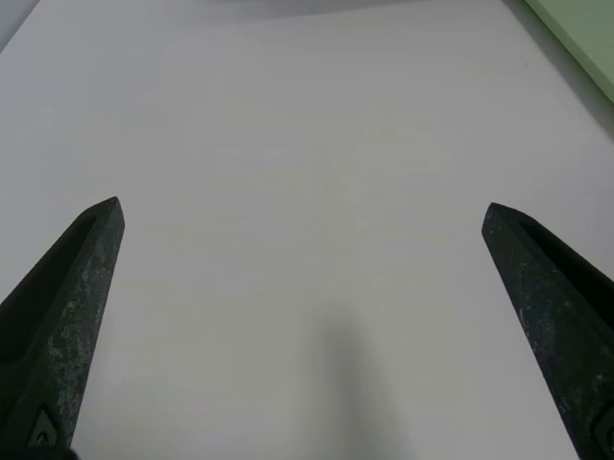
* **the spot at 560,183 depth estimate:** 24.2 cm
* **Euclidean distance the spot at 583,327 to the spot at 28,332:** 9.4 cm
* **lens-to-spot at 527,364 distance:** 18.2 cm
